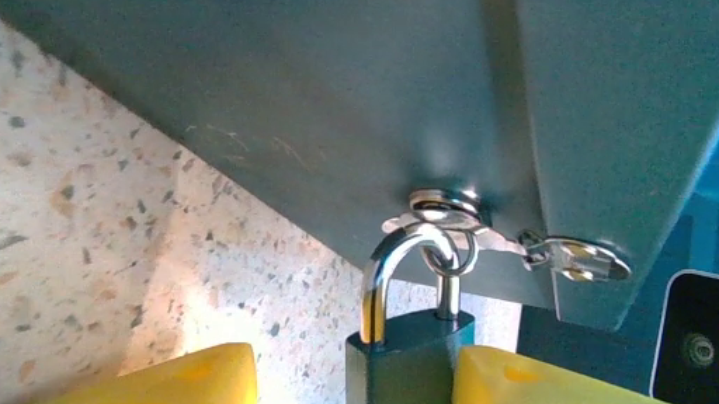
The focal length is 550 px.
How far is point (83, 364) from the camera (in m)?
0.080
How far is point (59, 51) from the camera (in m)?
0.069
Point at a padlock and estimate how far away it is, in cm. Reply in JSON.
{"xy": [400, 361], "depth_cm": 8.7}
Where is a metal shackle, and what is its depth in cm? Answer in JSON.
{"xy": [398, 243], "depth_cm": 8.7}
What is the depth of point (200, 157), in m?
0.097
